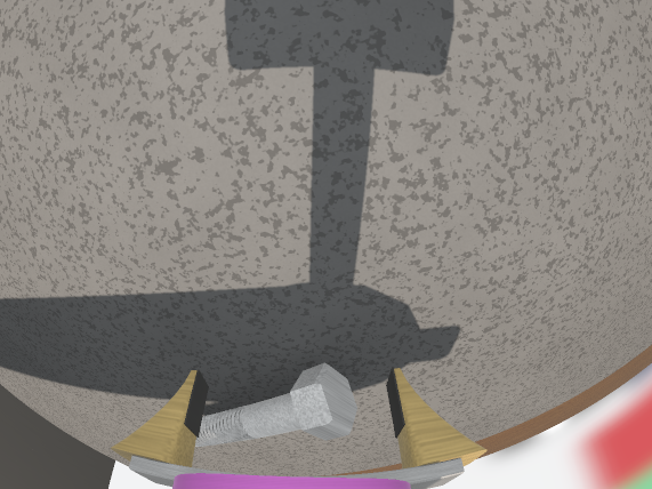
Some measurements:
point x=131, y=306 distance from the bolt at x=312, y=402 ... 87 mm
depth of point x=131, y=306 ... 108 mm
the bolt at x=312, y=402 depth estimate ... 112 mm
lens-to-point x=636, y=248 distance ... 104 mm
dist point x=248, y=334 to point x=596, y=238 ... 163 mm
